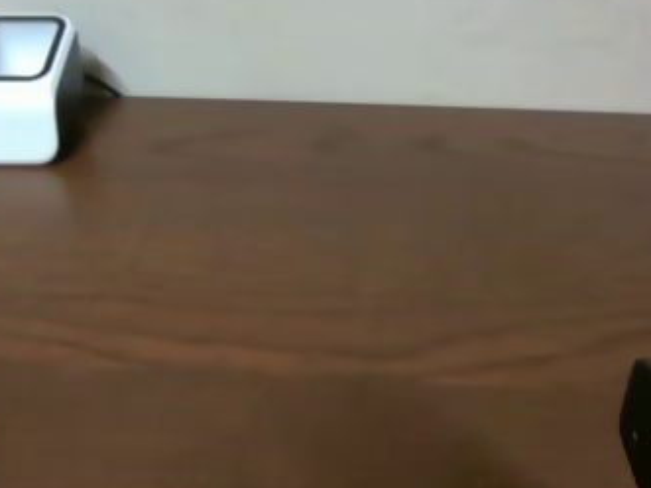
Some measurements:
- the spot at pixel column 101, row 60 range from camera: 58.0 centimetres
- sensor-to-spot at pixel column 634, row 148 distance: 55.1 centimetres
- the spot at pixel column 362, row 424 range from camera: 30.1 centimetres
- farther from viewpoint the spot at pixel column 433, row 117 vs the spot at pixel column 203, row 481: the spot at pixel column 433, row 117
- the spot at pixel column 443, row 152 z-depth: 52.8 centimetres
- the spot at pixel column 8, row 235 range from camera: 40.4 centimetres
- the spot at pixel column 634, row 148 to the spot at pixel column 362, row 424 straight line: 38.5 centimetres
